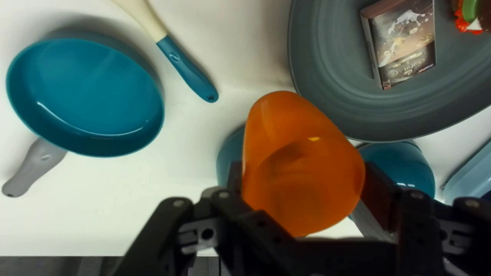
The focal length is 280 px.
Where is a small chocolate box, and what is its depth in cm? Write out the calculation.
Position in the image: (403, 46)
Endpoints: (369, 48), (434, 33)
Apparent size = sqrt((434 - 369)^2 + (48 - 33)^2) = 67 px
Real size ≈ 5.3 cm
Distance = focal length * real size / apparent size = 280 * 5.3 / 67 = 22.1 cm
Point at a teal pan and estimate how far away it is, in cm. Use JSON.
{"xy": [84, 91], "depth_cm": 24.1}
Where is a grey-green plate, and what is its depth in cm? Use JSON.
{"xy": [326, 91], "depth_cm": 26.5}
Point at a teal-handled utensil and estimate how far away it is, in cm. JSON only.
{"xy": [188, 69], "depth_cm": 23.4}
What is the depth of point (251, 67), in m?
0.252
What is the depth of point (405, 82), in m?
0.280
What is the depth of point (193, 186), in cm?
34.5
